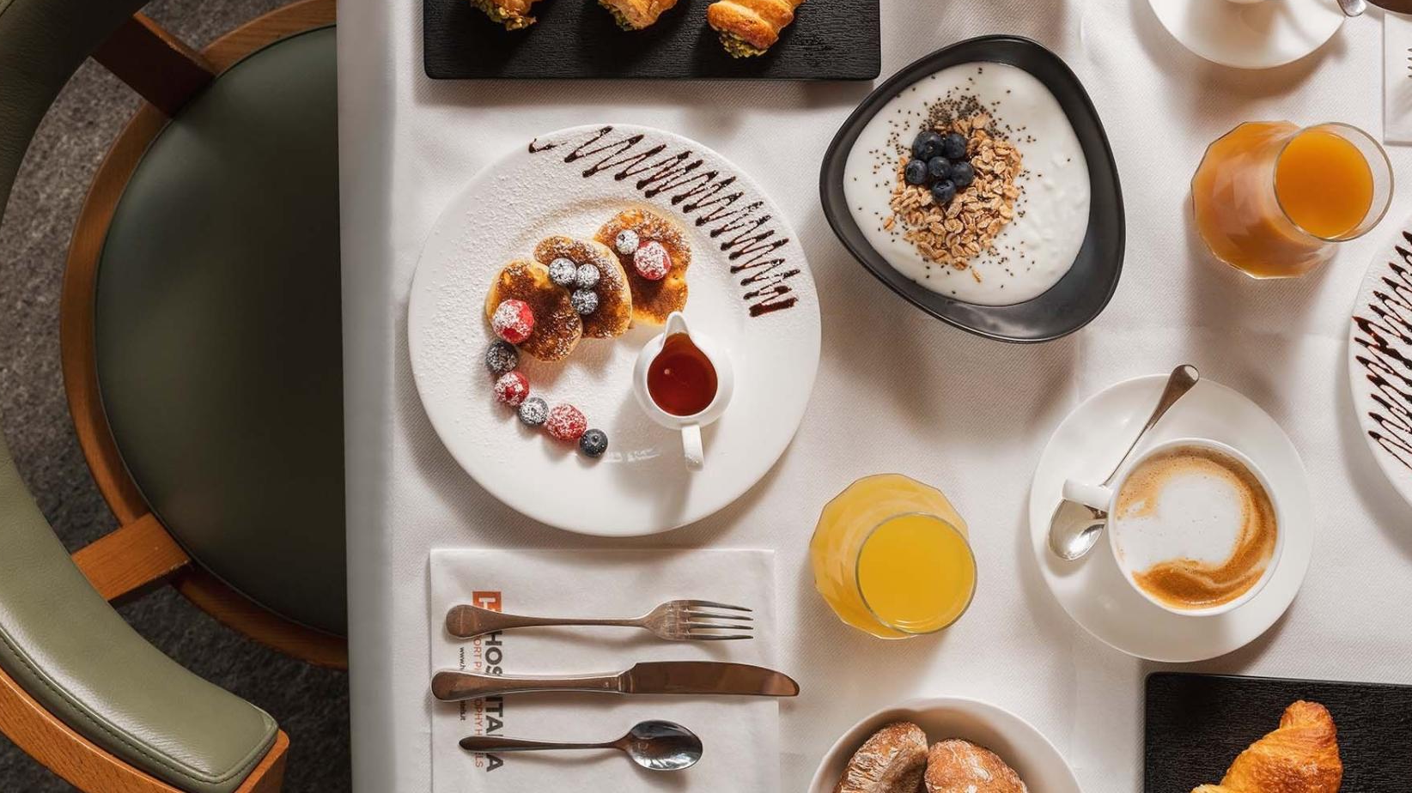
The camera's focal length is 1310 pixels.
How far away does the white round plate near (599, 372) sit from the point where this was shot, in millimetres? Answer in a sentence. Seen from the camera, the white round plate near (599, 372) lies at a depth of 820 mm.
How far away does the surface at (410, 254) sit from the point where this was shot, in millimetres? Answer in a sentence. Seen from the camera, the surface at (410, 254) lies at a depth of 817 mm.
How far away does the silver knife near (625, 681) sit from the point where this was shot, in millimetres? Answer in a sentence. Seen from the camera, the silver knife near (625, 681) lies at a depth of 798 mm.
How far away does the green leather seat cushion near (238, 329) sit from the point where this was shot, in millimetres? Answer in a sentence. Seen from the camera, the green leather seat cushion near (238, 329) lies at a depth of 970 mm.
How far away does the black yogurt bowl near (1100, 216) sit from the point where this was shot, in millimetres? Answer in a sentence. Seen from the camera, the black yogurt bowl near (1100, 216) lies at a depth of 814 mm.
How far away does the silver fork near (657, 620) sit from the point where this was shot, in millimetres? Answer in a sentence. Seen from the camera, the silver fork near (657, 620) lies at a depth of 807 mm.
